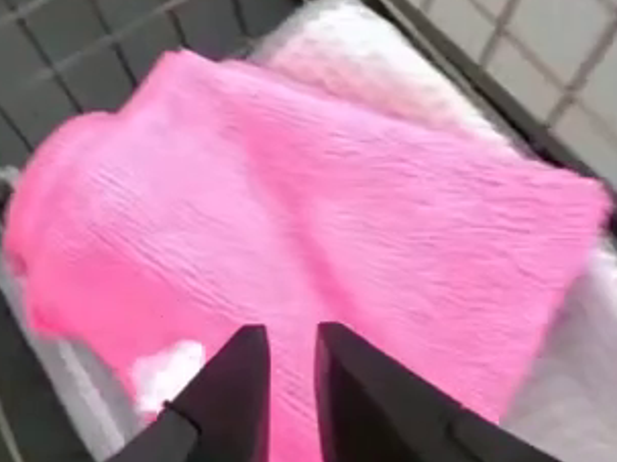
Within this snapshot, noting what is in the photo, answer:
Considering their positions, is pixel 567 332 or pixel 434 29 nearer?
pixel 567 332

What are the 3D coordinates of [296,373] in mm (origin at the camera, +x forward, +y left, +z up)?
(183, 4, -39)

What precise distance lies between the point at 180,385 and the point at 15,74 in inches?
7.53

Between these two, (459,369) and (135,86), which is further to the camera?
(135,86)

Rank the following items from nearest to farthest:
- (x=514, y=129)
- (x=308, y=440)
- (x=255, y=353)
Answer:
1. (x=255, y=353)
2. (x=308, y=440)
3. (x=514, y=129)

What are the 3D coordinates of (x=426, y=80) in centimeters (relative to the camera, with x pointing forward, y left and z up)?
(21.9, -3.7, 4.8)

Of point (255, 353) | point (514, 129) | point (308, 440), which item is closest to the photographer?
point (255, 353)

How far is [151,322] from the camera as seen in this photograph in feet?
0.638

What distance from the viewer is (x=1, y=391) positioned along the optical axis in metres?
0.238

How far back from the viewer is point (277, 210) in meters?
0.205

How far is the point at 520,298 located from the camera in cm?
18.7

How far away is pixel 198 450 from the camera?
0.207 ft

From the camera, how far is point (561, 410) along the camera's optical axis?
0.669 feet

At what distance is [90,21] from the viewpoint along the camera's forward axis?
0.308m

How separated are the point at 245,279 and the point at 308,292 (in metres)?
0.019

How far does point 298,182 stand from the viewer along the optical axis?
0.206 m

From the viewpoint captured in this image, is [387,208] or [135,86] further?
[135,86]

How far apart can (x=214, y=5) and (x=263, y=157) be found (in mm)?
131

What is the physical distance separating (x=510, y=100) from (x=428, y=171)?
0.251 feet

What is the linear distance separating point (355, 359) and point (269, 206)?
0.120m

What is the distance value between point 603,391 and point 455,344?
4.8 centimetres

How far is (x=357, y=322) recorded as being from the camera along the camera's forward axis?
0.620 feet

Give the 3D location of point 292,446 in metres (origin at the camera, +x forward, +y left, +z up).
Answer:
(0.177, 0.005, -0.058)
